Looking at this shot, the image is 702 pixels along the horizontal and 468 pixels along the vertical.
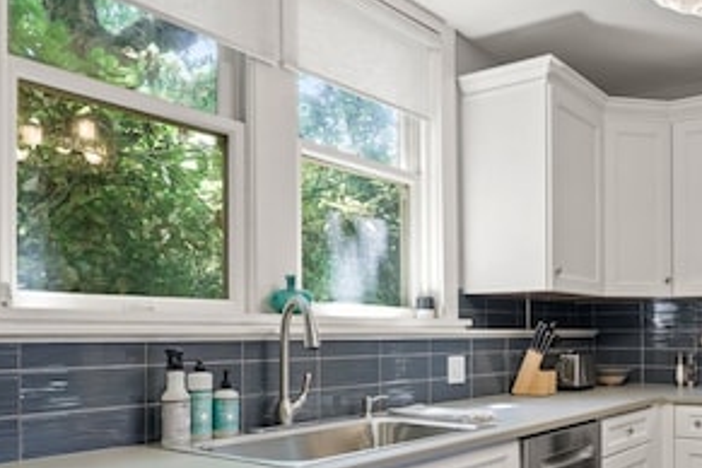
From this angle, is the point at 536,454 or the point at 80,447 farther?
the point at 536,454

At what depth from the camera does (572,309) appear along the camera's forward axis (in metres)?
3.84

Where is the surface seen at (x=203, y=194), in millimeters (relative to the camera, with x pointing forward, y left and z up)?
(2381, 438, 110)

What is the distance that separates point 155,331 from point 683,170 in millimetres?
2657

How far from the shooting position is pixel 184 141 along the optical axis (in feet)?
7.72

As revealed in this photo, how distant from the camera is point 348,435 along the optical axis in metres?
2.34

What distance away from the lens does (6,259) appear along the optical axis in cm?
191

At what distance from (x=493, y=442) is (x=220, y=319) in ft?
2.87

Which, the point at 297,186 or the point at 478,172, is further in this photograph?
the point at 478,172

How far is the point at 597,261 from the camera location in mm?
3324

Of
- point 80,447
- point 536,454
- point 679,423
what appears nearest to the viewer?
point 80,447

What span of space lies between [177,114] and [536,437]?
1480 mm

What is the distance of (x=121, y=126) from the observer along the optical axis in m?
2.22

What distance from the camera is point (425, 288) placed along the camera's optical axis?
10.2ft

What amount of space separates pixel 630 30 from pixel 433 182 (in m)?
1.11

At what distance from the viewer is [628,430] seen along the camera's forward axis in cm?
276

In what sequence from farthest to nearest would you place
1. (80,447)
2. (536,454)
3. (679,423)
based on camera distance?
(679,423), (536,454), (80,447)

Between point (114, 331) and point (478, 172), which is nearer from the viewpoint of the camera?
point (114, 331)

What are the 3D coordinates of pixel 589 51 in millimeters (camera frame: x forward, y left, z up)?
(3467, -1160, 871)

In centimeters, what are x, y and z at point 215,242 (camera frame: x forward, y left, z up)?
(238, 41, -4)

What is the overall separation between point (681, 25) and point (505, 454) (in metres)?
2.10

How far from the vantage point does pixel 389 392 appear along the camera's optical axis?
270 centimetres

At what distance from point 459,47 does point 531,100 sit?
0.46 metres
